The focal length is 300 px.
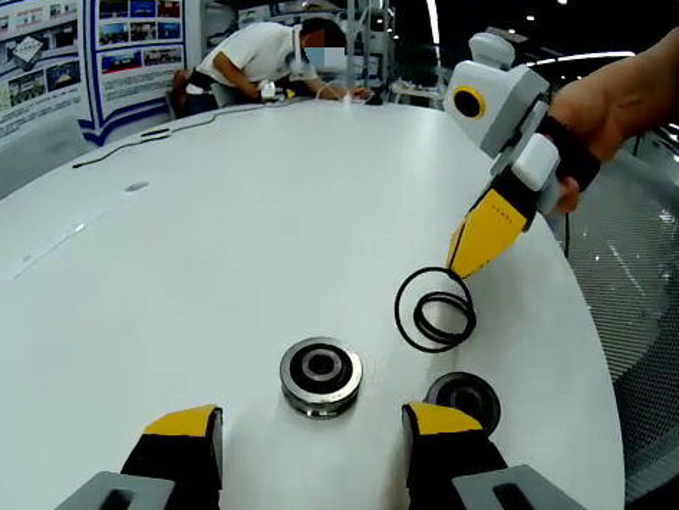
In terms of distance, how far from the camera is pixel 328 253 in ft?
0.853

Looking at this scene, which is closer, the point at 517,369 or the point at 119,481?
the point at 119,481

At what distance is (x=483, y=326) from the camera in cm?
19.7

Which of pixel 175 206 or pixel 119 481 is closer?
pixel 119 481

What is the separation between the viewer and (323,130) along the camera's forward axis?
72.5 centimetres

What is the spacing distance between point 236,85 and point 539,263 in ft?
5.034

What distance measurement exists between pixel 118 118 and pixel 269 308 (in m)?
2.413

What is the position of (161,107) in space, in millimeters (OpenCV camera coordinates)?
(-1452, -1274, 2020)

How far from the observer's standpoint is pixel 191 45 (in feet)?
6.601

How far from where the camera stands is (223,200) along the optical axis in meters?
0.347

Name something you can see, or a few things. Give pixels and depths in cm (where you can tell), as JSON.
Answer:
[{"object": "person", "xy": [257, 51], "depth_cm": 122.9}, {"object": "thin rubber ring", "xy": [432, 293]}]

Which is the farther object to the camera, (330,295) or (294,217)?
(294,217)

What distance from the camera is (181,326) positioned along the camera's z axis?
0.587 ft

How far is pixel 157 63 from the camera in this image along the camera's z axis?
178.3 cm

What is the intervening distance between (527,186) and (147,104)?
2.651m

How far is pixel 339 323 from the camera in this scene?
0.638ft

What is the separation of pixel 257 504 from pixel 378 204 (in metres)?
0.315

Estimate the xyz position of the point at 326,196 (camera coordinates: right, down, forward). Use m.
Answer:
(-0.015, -0.071, 0.364)
